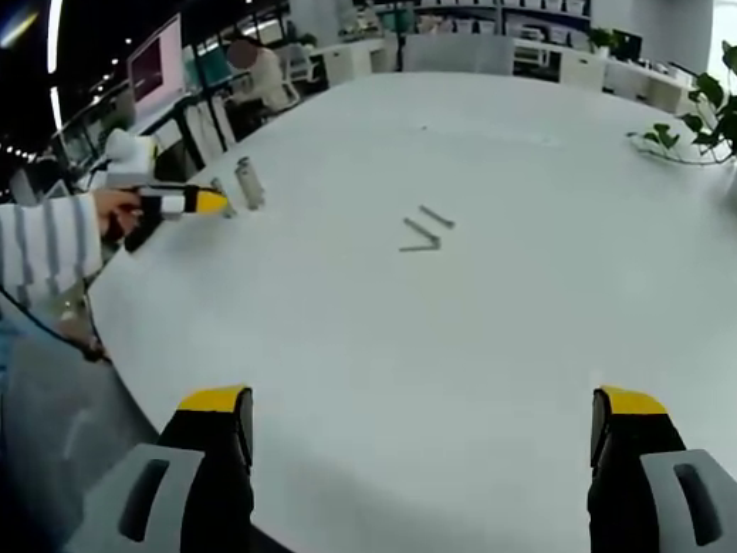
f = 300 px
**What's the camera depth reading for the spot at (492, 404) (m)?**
approximately 0.18 meters

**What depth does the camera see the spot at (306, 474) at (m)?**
approximately 0.17 meters

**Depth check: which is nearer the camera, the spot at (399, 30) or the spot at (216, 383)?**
the spot at (216, 383)

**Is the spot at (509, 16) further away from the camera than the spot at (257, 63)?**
yes

